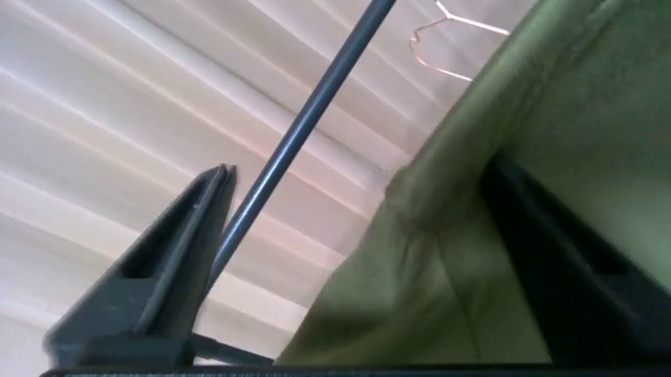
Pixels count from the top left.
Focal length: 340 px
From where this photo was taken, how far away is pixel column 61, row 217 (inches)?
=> 25.4
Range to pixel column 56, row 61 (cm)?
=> 56.0
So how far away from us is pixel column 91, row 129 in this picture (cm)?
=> 60.6
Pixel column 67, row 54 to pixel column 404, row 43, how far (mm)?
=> 611
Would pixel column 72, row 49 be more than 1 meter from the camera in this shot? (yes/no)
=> No
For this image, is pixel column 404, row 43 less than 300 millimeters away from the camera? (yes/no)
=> No
